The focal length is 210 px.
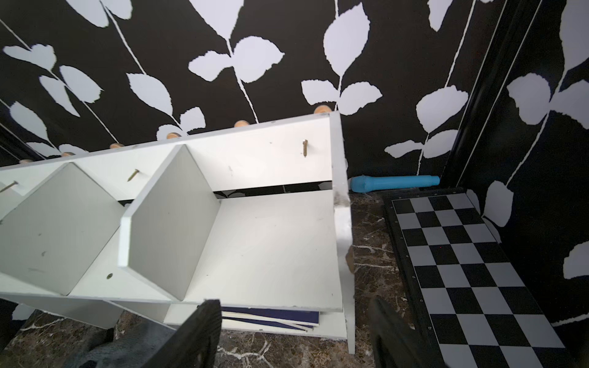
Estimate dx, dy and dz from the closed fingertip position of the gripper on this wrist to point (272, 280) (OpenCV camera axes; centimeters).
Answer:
(-2.6, 4.5, 13.5)

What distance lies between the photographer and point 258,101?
18.20 inches

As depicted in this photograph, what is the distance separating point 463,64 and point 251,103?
42.0cm

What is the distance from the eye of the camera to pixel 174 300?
237 mm

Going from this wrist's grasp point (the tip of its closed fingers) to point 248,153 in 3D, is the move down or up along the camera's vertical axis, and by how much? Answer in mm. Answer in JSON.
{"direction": "up", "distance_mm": 90}

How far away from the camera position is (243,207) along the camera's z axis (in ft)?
1.024

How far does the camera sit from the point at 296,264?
235 millimetres

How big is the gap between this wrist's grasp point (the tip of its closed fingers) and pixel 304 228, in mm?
170

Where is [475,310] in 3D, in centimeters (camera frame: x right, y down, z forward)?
(30.2, 18.6, 33.6)

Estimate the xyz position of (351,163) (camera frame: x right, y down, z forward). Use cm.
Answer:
(16.4, -6.4, 56.3)

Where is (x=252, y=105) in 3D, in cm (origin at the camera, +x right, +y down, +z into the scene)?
(-8.8, -17.6, 46.8)

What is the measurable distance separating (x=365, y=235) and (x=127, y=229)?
46.9 centimetres

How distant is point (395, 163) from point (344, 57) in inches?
11.52

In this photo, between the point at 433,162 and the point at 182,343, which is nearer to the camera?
the point at 182,343

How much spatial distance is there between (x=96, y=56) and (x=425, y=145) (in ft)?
2.450

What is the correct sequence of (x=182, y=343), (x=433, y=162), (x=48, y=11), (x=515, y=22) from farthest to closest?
(x=433, y=162) > (x=48, y=11) > (x=515, y=22) > (x=182, y=343)

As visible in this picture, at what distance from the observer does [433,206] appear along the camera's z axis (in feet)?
1.544

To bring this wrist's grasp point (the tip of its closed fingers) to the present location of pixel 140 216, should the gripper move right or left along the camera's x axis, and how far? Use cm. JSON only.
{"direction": "left", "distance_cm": 14.3}

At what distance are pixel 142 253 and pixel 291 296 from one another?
0.485ft

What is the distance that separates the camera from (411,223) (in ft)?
1.500

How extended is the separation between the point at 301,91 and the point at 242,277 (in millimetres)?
360

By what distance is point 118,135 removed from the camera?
0.557 m

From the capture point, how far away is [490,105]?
1.313 feet

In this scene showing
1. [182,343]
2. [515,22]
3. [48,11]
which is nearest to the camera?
[182,343]

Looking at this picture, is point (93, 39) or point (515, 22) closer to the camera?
point (515, 22)

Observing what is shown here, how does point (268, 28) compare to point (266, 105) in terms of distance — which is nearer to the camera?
point (268, 28)

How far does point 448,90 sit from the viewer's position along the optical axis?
0.415 m
